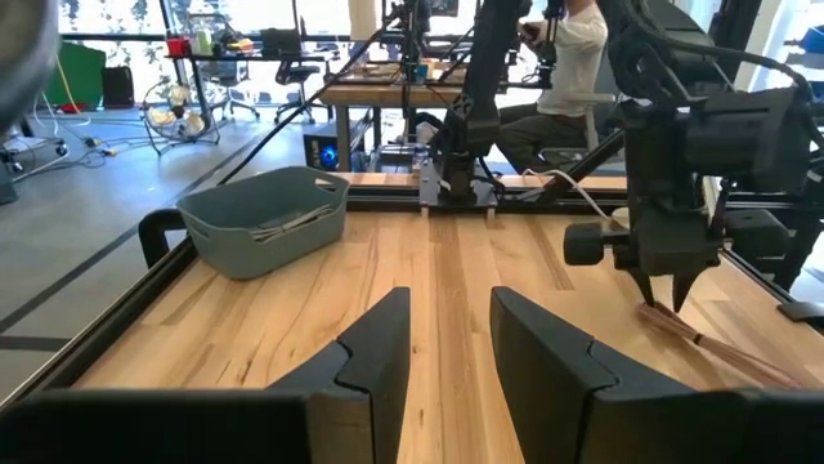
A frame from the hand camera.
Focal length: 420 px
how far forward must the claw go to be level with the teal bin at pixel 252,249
approximately 0.360 m
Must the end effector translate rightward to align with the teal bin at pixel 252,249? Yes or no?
no
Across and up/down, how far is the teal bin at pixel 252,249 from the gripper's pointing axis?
0.203 m left and 0.127 m down
